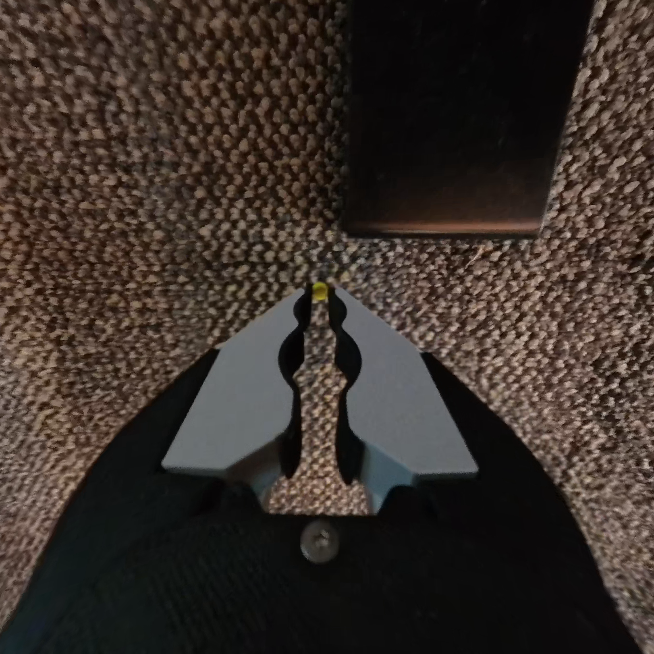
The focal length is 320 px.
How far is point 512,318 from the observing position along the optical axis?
169 mm

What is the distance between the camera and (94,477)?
0.063m

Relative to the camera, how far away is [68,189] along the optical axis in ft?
0.506

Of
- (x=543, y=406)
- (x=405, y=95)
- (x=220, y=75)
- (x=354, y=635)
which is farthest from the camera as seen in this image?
(x=543, y=406)

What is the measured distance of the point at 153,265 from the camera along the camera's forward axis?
16.7 centimetres

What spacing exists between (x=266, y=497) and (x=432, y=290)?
16.8 cm

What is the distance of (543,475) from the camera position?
6.5cm

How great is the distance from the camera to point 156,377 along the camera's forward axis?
19.2cm

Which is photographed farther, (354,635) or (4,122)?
(4,122)

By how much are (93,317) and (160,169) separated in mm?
91

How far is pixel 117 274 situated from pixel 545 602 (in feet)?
0.653

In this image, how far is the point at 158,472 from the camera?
0.064 m

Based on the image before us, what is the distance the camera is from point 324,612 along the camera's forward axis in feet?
0.145

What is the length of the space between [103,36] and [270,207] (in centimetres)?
9.5

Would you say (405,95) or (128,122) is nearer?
(405,95)

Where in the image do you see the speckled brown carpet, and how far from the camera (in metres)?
[102,140], 0.146 metres

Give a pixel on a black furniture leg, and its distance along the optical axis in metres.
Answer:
[458,98], 0.111 metres

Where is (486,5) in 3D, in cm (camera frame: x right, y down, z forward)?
(5.1, -10.4, 10.2)

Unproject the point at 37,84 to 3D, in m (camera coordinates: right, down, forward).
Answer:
(-0.128, -0.107, 0.138)
